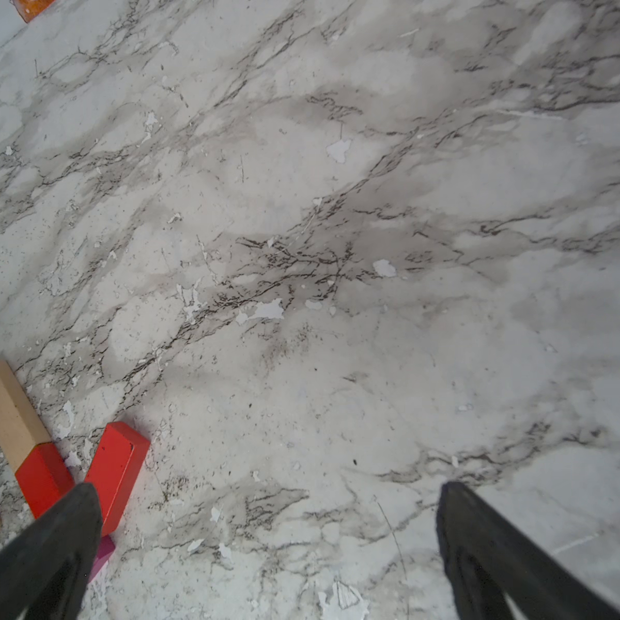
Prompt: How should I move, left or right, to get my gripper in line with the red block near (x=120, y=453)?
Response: left

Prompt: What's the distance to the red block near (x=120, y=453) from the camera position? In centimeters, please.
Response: 22.6cm

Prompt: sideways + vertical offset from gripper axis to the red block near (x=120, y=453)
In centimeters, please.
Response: 9.2cm left / 9.2cm down

